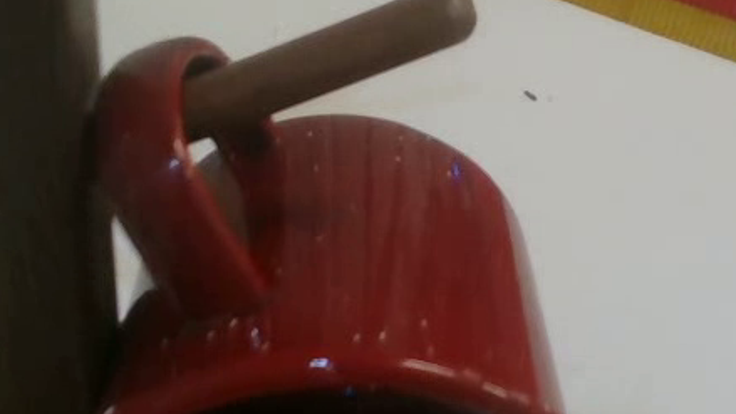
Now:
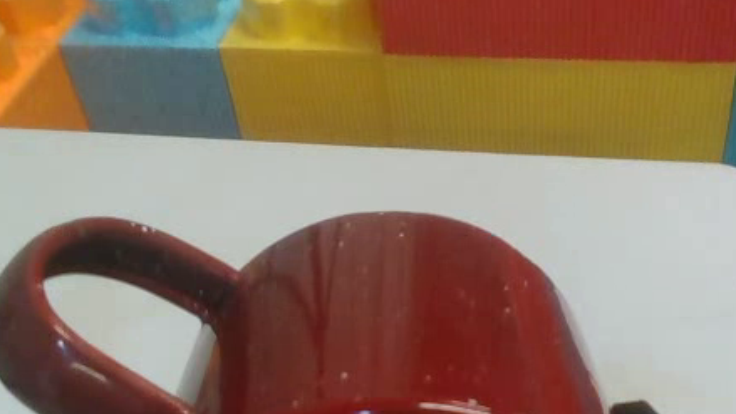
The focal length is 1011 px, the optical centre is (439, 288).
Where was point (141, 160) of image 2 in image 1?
out of view
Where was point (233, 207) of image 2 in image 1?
[489, 38]
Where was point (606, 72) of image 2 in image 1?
out of view
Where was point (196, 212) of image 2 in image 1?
hidden
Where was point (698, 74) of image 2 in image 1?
out of view
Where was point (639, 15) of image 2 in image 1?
out of view
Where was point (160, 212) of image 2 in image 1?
hidden
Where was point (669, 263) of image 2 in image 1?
out of view
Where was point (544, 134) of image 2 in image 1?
out of view
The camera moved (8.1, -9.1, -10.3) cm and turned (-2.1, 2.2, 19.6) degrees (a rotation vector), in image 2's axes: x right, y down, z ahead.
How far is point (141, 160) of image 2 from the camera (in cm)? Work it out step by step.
In image 1: out of view, so can't triangulate
Depth by eye ≈ 63.6 cm
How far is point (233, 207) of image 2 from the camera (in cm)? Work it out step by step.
In image 1: (489, 38)
Lens distortion: small
Corrected for the turn = (489, 38) rotated by (2.1, -2.2, -19.6) degrees = (357, 3)
Shift in y = 3 - 207 = -204 px
Pixels from centre = 3 - 288 = -285 px
Depth = (focal length × move down - pixels from centre × move ahead) / shift = (1011 × (-9.1) - (-285) × (-10.3)) / (-204) = (-9200.1 - 2935.5) / (-204) = -12135.6 / (-204) = 59.5 cm
